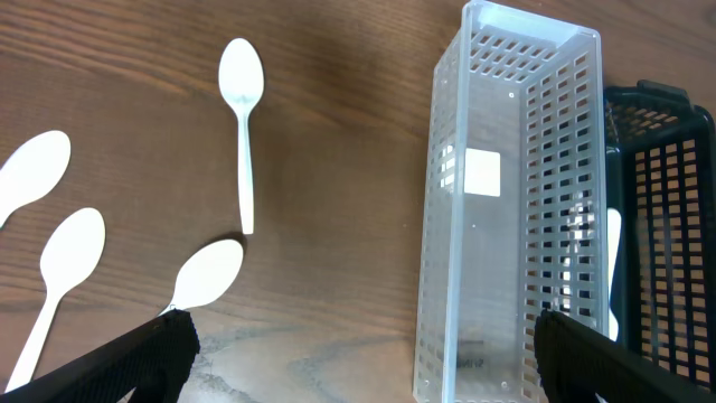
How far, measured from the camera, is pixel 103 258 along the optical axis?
281 millimetres

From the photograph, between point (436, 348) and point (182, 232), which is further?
point (182, 232)

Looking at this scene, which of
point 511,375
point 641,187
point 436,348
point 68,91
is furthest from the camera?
point 641,187

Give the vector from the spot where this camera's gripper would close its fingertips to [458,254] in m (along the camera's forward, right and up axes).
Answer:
(0.159, 0.069, -0.003)

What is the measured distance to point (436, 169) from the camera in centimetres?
31.8

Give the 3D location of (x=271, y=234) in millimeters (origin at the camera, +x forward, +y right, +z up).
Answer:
(312, -77, -28)

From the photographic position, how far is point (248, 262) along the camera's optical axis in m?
0.305

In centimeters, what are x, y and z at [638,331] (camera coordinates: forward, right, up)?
(36.1, 27.8, -13.0)

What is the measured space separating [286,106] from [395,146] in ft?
0.353

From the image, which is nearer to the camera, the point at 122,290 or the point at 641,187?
the point at 122,290

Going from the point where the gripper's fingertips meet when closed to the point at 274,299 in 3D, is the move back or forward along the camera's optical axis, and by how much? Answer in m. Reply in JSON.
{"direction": "forward", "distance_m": 0.210}

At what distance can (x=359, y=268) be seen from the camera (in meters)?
0.325

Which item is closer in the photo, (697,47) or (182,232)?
(182,232)

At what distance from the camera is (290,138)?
32.8cm

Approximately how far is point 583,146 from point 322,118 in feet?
0.752

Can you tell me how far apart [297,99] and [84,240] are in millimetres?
207

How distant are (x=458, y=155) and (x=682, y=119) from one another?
24.0 centimetres

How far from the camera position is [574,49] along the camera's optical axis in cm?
31.9

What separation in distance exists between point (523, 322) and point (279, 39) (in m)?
0.355

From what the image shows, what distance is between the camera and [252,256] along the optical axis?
306 millimetres

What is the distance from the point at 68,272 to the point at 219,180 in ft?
0.427

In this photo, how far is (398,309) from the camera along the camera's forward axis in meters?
0.328

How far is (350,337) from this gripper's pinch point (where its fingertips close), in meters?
0.235

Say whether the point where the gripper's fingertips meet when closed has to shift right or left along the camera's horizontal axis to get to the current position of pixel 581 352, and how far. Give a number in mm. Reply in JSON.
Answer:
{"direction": "right", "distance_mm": 46}

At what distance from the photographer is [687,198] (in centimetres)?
33.4

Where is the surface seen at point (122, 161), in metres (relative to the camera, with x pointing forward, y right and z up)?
(0.294, -0.195, 0.033)

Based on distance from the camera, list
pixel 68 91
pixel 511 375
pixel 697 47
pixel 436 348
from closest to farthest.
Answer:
pixel 436 348 → pixel 68 91 → pixel 511 375 → pixel 697 47
